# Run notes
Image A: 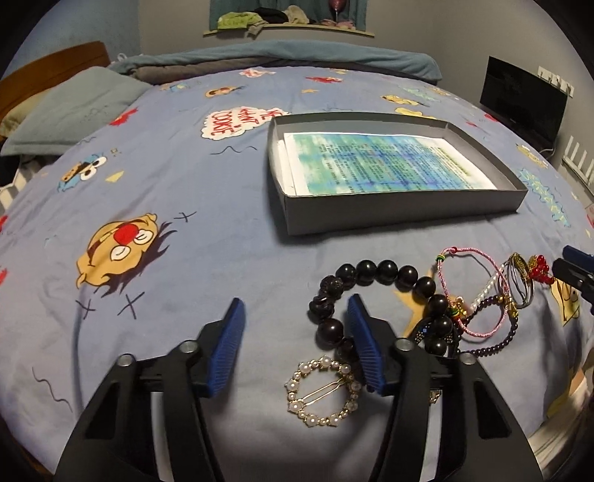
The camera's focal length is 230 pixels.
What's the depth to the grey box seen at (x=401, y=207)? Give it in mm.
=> 159
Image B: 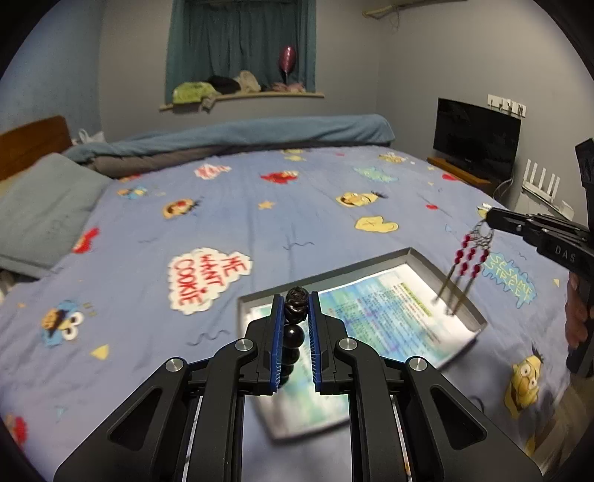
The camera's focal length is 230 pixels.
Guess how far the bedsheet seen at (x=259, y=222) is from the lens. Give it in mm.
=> 507
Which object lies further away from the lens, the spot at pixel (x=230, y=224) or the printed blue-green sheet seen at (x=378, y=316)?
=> spot at pixel (x=230, y=224)
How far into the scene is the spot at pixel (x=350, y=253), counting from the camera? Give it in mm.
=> 407
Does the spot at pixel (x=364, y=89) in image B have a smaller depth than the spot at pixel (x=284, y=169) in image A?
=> no
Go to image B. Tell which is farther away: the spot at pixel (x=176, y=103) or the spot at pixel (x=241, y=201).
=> spot at pixel (x=176, y=103)
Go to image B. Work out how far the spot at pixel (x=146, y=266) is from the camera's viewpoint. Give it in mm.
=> 372
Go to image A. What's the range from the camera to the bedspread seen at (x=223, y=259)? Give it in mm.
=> 154
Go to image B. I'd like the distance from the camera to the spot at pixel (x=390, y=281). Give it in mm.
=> 342
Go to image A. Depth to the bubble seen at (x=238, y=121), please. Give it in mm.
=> 331
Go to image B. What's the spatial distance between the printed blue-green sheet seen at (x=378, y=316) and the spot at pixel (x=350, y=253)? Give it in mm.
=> 143
